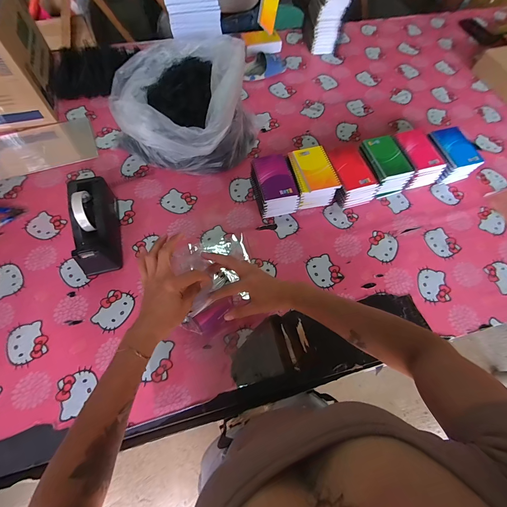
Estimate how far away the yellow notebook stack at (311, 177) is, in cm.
70.8
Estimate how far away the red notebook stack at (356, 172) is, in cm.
71.9
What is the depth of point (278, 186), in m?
0.653
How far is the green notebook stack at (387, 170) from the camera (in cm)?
74.6
